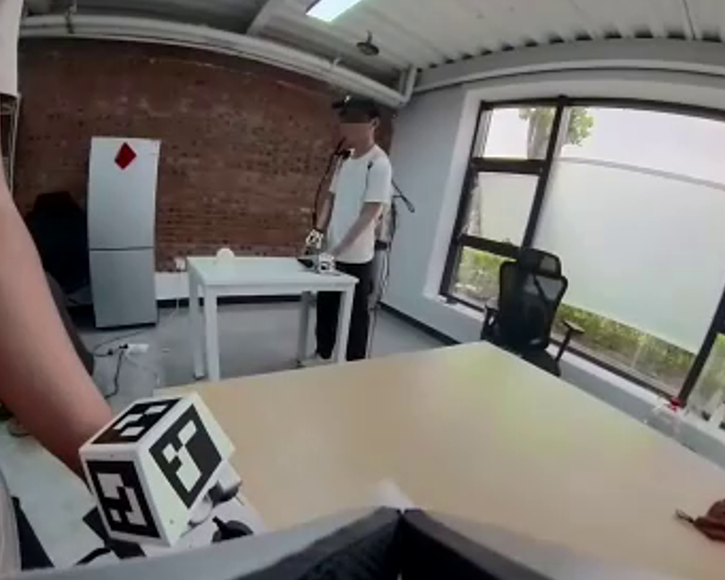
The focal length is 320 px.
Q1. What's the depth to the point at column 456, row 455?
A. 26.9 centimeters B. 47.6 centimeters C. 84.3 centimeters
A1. B. 47.6 centimeters

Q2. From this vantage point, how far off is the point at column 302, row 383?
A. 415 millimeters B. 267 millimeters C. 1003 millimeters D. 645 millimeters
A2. D. 645 millimeters

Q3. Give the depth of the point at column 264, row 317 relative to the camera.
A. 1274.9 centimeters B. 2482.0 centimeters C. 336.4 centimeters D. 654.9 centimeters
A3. C. 336.4 centimeters

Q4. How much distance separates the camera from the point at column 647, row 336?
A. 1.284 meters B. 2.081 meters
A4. B. 2.081 meters

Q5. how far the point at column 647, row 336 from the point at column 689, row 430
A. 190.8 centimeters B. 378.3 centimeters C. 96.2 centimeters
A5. C. 96.2 centimeters

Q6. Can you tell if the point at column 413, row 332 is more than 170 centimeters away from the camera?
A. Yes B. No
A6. A. Yes

